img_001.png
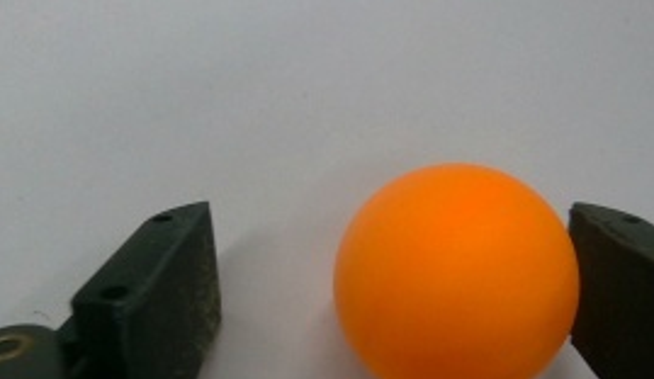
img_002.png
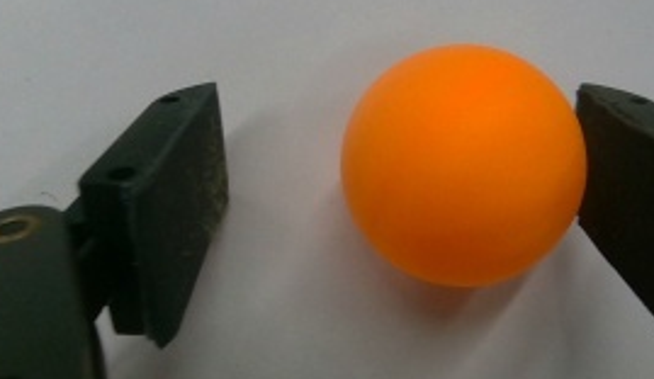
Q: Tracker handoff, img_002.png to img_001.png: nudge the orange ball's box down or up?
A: down
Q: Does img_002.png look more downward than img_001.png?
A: yes
